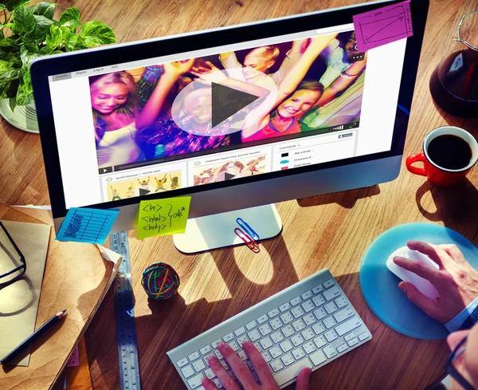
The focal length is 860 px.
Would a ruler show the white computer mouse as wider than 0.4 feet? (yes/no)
No

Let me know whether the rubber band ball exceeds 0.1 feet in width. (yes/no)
Yes

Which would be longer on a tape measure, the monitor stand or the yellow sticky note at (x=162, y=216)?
It's the monitor stand.

